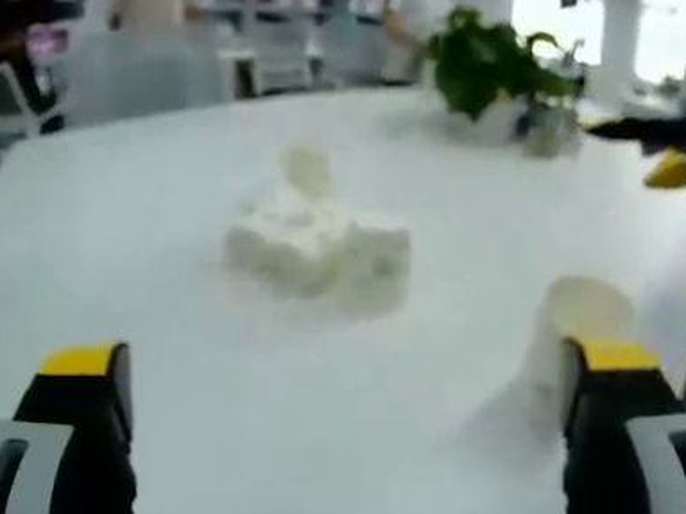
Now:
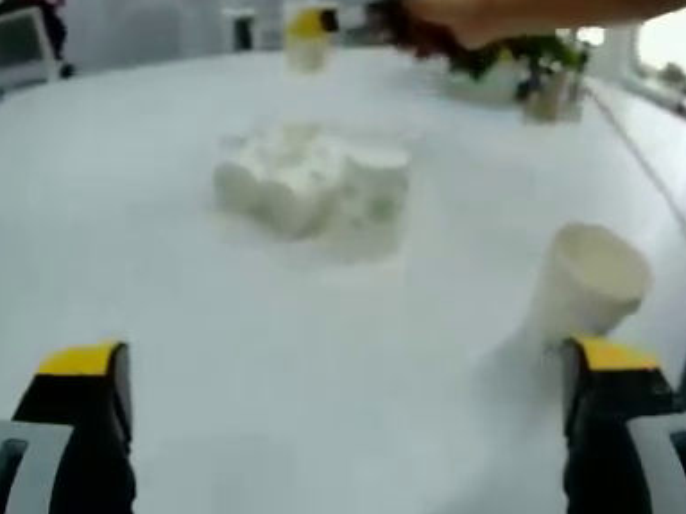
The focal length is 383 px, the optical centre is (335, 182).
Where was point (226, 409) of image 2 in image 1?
[249, 458]
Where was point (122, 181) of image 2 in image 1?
[136, 241]
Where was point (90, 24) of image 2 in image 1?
[95, 72]
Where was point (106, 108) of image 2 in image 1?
[115, 162]
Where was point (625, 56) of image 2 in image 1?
[623, 74]
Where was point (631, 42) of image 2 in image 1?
[627, 59]
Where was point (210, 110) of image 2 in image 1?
[217, 164]
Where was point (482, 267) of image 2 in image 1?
[483, 315]
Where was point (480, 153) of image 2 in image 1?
[481, 197]
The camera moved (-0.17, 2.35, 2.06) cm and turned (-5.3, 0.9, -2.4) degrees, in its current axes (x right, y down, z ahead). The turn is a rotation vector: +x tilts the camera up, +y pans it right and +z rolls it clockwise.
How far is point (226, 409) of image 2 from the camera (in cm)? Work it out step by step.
In image 1: (249, 458)
Lens distortion: too large to triangulate
Estimated depth ≈ 18.5 cm
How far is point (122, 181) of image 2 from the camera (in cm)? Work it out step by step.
In image 1: (136, 241)
Lens distortion: too large to triangulate
Estimated depth ≈ 39.4 cm
